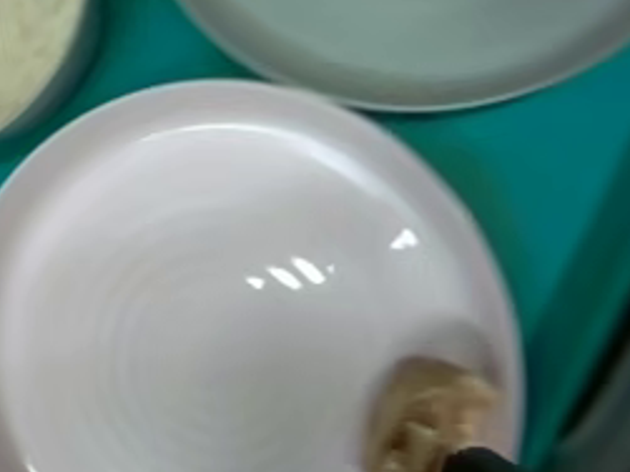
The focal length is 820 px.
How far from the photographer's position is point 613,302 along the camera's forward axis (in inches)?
10.30

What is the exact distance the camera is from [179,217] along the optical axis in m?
0.280

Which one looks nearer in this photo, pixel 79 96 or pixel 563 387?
pixel 563 387

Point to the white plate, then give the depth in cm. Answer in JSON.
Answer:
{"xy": [204, 345], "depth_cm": 28.1}

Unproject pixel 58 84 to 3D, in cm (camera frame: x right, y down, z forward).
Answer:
(-8.6, -5.1, 26.1)

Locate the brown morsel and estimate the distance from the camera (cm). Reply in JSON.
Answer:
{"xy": [430, 433], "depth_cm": 25.9}

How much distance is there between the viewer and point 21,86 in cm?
27.5

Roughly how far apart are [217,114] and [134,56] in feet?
0.143

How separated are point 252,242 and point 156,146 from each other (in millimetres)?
46

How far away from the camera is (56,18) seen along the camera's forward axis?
277 mm

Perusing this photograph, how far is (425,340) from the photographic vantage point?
27.3cm

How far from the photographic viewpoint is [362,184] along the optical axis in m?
0.270

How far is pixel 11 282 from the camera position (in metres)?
0.279

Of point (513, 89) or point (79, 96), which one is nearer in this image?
point (513, 89)

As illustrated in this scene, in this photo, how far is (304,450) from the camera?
0.278 meters

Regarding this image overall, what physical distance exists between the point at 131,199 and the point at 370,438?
11.1 centimetres

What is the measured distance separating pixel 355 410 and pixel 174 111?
11.4 centimetres

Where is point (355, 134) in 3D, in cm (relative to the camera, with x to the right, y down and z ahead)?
(1.1, -3.2, 26.2)
